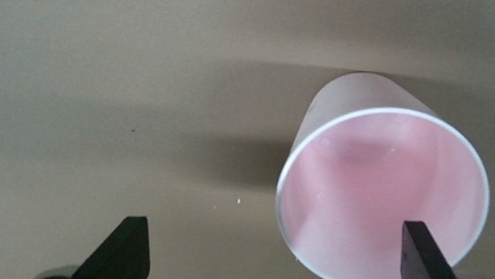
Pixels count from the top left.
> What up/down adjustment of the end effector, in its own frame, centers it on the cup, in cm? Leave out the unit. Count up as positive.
1.0
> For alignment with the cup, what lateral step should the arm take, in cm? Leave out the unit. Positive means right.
5.0
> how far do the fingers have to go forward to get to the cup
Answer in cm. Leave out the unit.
7.8
